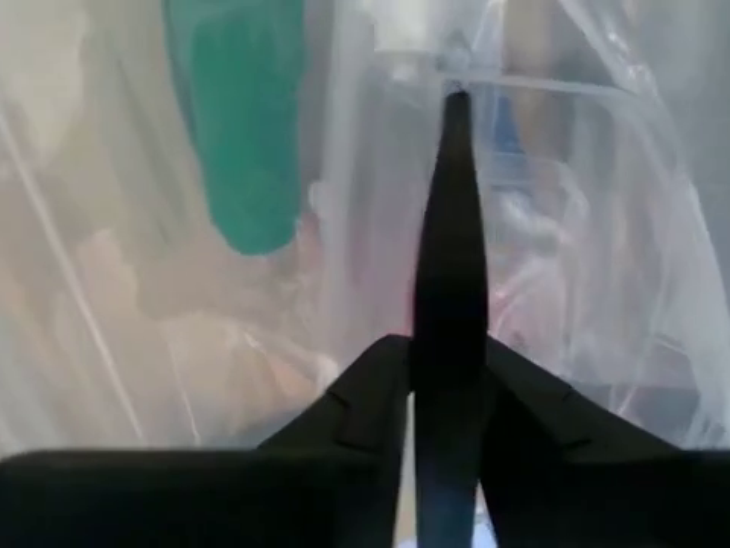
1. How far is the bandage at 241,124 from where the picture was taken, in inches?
8.4 inches
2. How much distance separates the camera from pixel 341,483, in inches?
1.4 inches
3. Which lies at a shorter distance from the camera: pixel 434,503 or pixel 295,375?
pixel 434,503
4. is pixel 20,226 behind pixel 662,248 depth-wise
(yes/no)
no
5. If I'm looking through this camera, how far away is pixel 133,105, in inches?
8.0 inches
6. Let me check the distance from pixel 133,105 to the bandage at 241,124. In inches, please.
1.7 inches
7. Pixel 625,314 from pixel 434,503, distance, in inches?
9.9 inches
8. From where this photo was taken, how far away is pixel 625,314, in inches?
11.3 inches
